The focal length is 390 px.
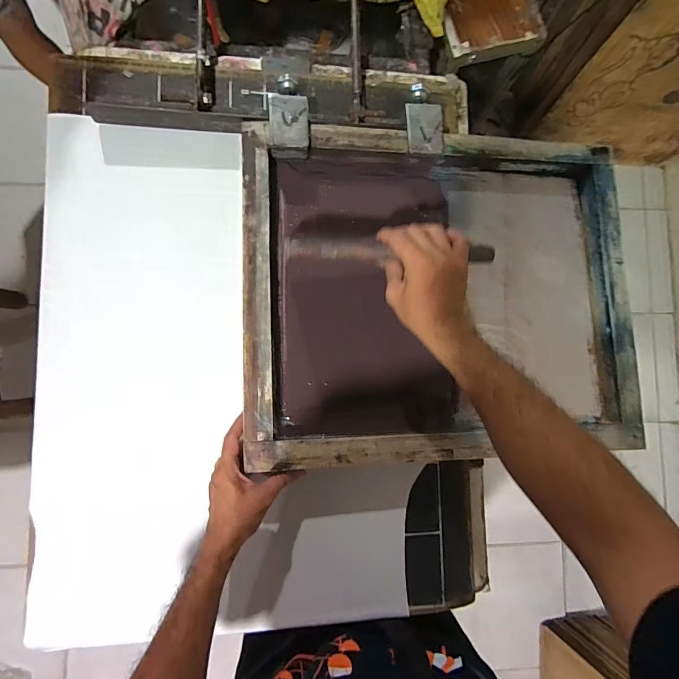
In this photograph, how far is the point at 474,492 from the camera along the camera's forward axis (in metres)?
0.57

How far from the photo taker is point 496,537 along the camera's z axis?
131.1cm

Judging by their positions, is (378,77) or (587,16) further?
(587,16)

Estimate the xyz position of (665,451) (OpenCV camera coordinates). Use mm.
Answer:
(1207, 414, 1429)

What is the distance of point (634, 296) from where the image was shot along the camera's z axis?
1536mm

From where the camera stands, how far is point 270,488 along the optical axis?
0.47 meters

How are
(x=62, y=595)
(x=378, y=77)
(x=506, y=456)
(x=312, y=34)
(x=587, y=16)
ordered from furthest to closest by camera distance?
(x=312, y=34), (x=587, y=16), (x=378, y=77), (x=62, y=595), (x=506, y=456)

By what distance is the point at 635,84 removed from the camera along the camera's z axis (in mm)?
1131

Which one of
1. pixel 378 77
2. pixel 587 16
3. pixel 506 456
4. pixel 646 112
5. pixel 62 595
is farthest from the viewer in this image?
pixel 646 112

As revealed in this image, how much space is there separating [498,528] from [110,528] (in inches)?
47.67

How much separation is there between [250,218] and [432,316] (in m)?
0.28

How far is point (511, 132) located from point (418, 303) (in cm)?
141.4

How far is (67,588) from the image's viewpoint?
518mm

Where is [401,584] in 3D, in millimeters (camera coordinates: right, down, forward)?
(87, 347, 546)

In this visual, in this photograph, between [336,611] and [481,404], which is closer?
[481,404]

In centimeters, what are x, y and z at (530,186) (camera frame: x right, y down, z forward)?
(30.6, -24.4, 61.7)

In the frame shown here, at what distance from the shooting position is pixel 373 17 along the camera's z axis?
4.520 feet

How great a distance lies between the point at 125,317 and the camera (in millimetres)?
575

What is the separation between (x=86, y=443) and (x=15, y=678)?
1226mm

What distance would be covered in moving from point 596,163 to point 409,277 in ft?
1.44

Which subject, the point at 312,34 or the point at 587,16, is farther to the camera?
the point at 312,34

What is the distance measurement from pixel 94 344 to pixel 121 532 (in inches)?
11.09

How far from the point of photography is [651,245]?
151.5 centimetres
